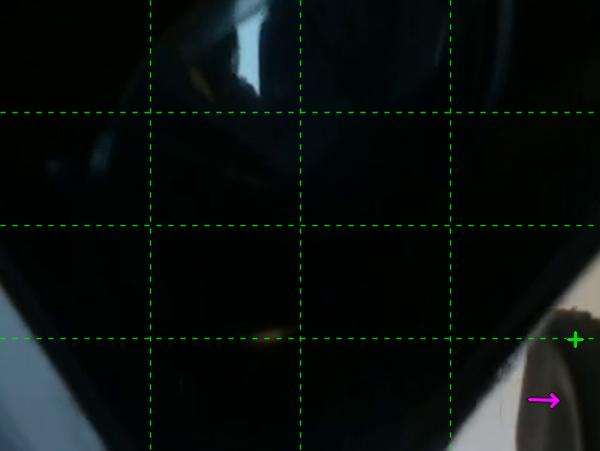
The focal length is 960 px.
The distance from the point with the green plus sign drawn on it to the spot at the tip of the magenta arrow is 7 mm.
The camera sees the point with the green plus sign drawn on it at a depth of 105 mm.
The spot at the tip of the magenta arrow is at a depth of 102 mm.
